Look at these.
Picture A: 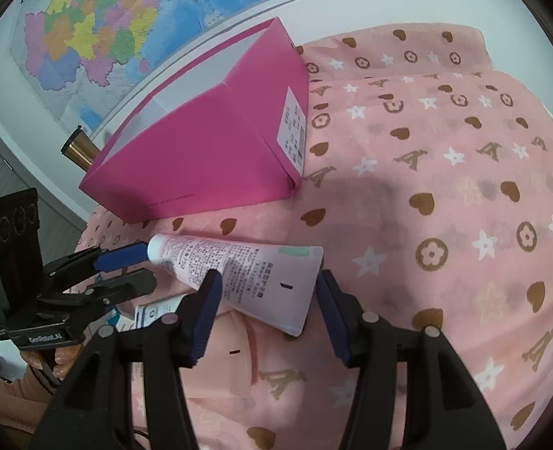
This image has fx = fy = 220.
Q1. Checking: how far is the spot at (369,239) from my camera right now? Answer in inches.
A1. roughly 5 inches

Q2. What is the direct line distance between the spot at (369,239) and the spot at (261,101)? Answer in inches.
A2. roughly 4 inches

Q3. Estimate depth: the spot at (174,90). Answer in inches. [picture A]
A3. roughly 13 inches

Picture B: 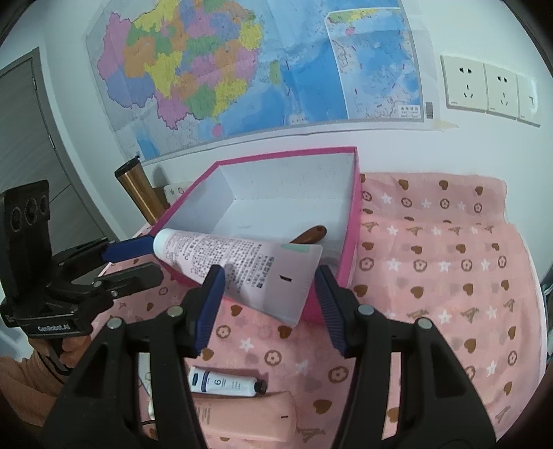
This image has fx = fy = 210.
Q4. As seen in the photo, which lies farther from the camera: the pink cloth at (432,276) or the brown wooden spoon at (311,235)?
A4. the brown wooden spoon

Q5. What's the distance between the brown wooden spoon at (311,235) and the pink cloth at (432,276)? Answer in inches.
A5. roughly 7 inches

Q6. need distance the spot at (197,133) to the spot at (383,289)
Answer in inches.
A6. roughly 19 inches

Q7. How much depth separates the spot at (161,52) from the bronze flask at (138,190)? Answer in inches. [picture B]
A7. roughly 6 inches

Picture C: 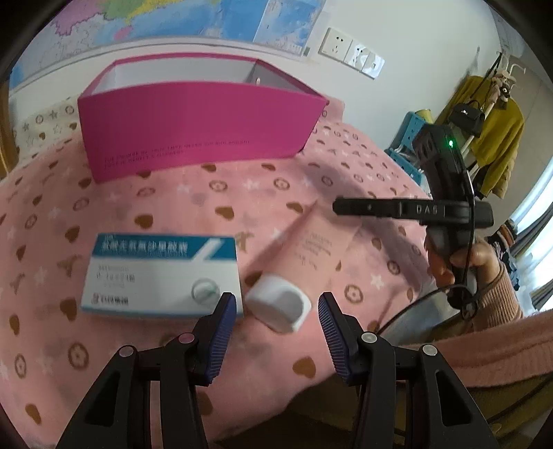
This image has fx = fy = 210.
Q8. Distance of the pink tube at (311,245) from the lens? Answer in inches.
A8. roughly 7 inches

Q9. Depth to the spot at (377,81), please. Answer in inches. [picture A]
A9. roughly 9 inches

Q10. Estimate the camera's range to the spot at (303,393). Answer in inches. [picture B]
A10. roughly 6 inches

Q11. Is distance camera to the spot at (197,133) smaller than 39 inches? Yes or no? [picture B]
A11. yes

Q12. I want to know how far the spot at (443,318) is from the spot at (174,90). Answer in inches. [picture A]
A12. roughly 18 inches

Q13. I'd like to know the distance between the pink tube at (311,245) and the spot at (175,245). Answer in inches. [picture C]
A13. roughly 4 inches

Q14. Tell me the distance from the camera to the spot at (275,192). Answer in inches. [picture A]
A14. roughly 7 inches

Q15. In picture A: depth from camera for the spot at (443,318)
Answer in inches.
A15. roughly 3 inches

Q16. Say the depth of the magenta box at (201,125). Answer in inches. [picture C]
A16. roughly 7 inches

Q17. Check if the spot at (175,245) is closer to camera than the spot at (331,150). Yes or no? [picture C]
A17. yes

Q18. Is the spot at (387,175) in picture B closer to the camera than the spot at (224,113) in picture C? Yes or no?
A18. no

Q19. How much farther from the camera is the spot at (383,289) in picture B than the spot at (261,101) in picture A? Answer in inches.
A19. 4 inches

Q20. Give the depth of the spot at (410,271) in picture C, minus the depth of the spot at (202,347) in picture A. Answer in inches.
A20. 6 inches

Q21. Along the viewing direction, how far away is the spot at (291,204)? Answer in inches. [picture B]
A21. roughly 16 inches

